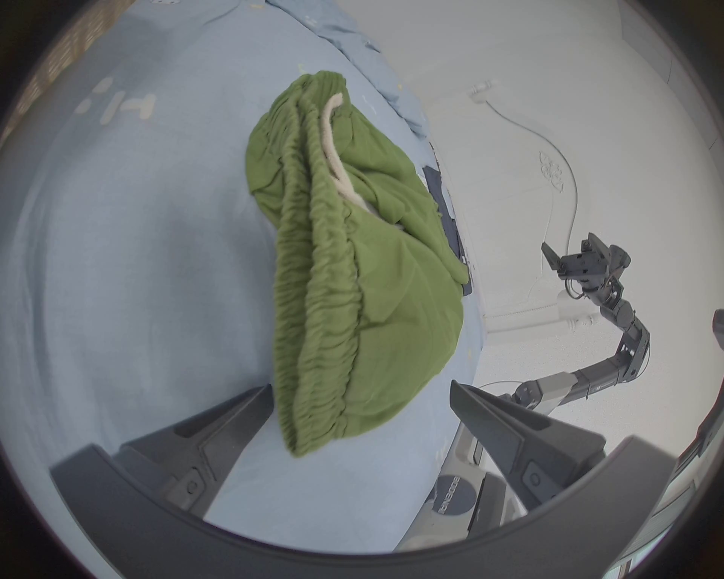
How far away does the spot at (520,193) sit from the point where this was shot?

Maybe 70.4 cm.

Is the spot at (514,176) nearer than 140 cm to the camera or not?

yes

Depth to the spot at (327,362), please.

Approximately 7.9 cm.

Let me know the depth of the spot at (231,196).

8.5 cm from the camera.

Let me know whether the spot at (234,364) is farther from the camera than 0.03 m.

yes

